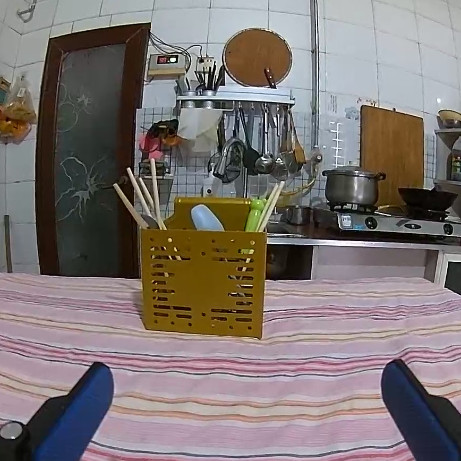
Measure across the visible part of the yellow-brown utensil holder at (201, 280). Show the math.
Real span ~ 15.1 cm
Edges: (142, 279), (264, 285)
Span in pixels = sqrt((264 - 142)**2 + (285 - 279)**2) = 122 px
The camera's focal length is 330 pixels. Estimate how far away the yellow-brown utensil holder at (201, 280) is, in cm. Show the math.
Depth = focal length * real span / span in pixels = 330 * 15.1 / 122 = 40.8 cm
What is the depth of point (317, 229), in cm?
138.8
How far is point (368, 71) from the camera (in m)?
1.57
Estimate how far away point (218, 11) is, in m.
1.42
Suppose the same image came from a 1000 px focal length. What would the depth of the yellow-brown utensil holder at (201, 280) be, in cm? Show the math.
Depth = focal length * real span / span in pixels = 1000 * 15.1 / 122 = 123.8 cm
